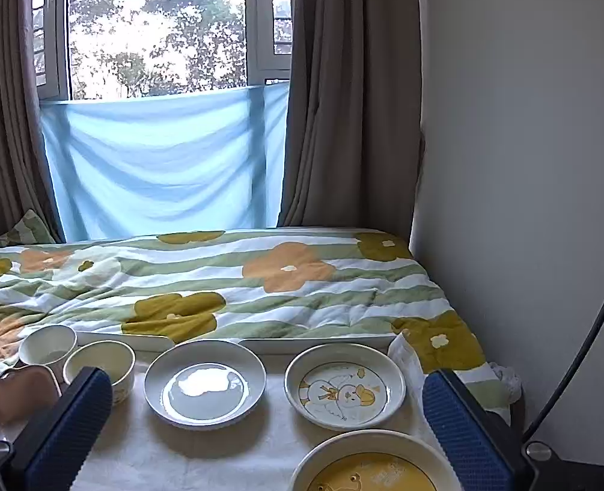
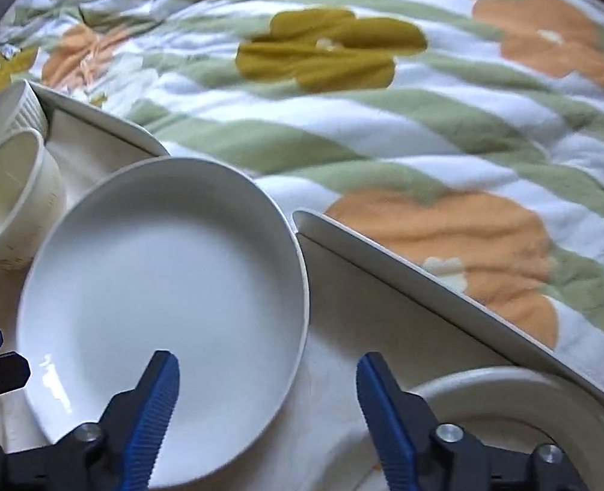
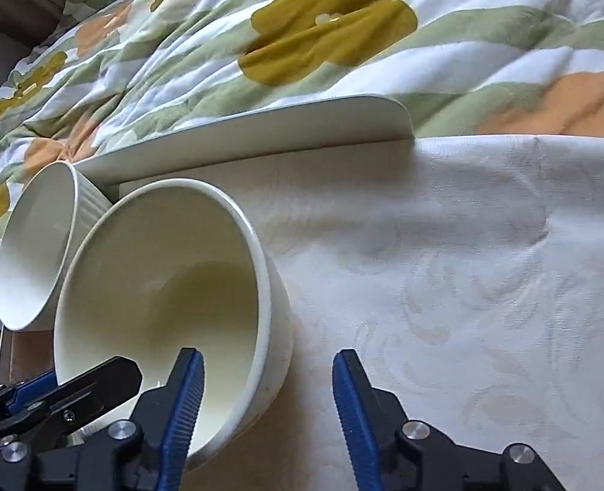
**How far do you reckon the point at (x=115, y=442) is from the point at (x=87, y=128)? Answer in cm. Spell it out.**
Seventy-seven centimetres

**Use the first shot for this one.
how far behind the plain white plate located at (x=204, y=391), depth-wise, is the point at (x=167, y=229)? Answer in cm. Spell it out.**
One hundred sixteen centimetres

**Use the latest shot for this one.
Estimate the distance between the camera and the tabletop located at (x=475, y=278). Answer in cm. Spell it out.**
Fourteen centimetres

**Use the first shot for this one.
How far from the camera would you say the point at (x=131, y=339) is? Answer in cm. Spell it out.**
Fifty-five centimetres

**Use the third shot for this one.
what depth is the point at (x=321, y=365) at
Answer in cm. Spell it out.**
Fifteen centimetres

